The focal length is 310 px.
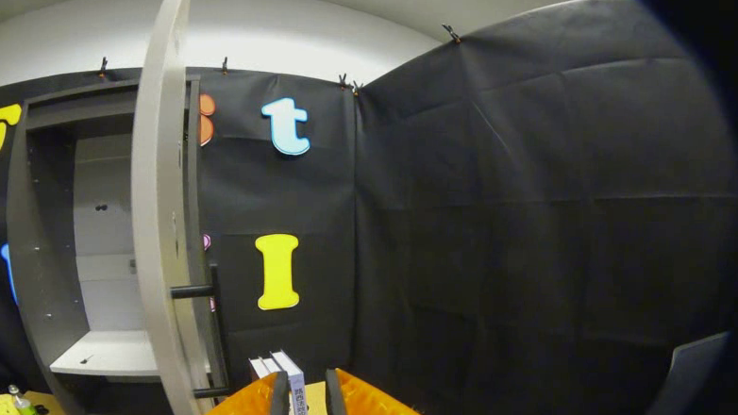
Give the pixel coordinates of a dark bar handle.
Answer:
(192, 291)

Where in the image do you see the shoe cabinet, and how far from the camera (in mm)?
[43,266], 340 mm

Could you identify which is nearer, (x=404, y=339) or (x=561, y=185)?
(x=561, y=185)

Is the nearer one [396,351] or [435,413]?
[435,413]

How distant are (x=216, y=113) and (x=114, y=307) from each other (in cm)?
80.6

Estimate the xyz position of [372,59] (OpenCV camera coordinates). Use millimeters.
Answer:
(60, -905, 1485)

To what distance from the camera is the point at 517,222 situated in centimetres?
76.7

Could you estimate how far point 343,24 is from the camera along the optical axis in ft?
4.740

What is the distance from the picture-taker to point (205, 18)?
1.018 m

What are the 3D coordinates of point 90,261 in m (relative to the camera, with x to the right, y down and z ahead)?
(-0.694, 0.138, 0.534)

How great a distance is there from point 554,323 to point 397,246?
0.648 meters

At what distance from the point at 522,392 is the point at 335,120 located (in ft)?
4.265

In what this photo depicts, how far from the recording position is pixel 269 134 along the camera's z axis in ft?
3.513

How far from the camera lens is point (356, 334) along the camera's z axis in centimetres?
116.0

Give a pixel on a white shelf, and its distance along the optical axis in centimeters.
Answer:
[107,355], 38.3 centimeters

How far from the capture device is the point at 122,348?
0.435 m

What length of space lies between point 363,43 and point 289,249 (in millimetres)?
1311

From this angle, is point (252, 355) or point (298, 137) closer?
point (252, 355)

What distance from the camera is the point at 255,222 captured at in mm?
1007

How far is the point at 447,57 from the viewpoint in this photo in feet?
3.159
